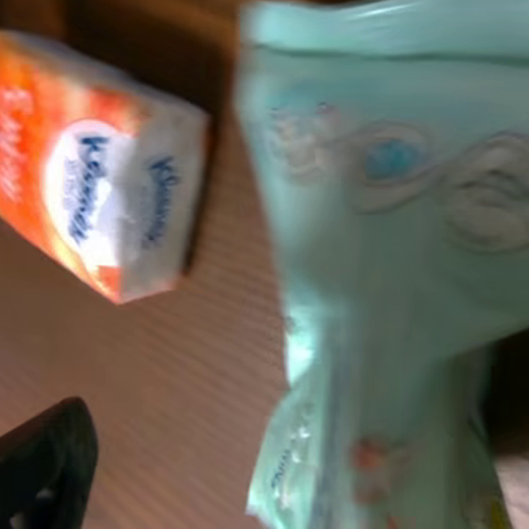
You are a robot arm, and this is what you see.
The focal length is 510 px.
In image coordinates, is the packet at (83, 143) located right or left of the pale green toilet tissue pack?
left
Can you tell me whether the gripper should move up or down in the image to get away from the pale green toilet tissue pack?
down
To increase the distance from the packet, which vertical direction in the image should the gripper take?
down
